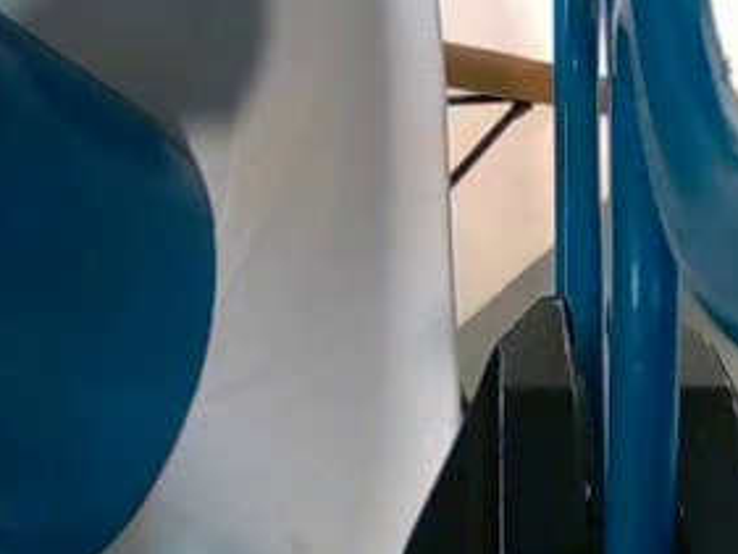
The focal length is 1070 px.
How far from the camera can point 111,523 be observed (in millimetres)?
409

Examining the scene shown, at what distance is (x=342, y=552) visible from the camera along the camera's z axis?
13.41 inches

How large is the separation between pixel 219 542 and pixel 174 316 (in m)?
0.084

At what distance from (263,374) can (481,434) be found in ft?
1.005

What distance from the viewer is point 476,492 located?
76mm

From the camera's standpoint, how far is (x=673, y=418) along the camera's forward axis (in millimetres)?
70

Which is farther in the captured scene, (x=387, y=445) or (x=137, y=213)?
(x=137, y=213)

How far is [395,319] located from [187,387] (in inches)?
4.56

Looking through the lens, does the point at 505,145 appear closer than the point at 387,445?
No

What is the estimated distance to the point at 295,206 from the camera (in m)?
0.395

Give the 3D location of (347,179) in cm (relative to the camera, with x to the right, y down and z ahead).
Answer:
(-0.6, -3.3, 35.9)

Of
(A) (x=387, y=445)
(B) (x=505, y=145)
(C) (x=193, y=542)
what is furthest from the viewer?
(B) (x=505, y=145)

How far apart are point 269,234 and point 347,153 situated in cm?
6.2

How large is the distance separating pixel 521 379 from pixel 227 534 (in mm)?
313

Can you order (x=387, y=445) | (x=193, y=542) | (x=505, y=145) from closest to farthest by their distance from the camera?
1. (x=387, y=445)
2. (x=193, y=542)
3. (x=505, y=145)

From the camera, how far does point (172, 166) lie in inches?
17.37

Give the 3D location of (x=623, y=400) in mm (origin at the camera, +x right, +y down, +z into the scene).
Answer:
(16, 8, 69)

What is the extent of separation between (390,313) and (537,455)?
0.840 feet

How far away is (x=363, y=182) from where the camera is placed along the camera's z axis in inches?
13.74

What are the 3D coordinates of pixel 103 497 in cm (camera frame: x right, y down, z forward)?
(-9.2, 7.6, 40.1)

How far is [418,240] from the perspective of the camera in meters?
0.331

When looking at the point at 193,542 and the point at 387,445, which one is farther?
the point at 193,542

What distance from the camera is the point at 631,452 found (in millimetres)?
69
